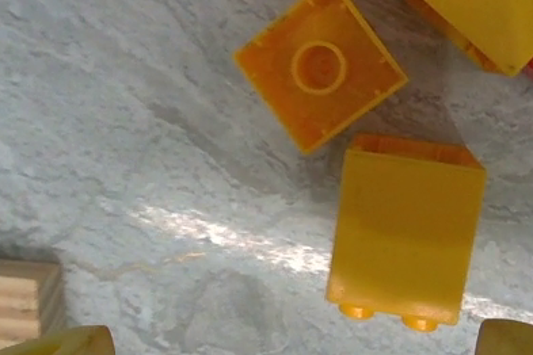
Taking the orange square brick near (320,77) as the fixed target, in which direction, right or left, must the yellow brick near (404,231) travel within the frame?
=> left
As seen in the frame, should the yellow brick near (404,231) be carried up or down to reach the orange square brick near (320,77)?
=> up
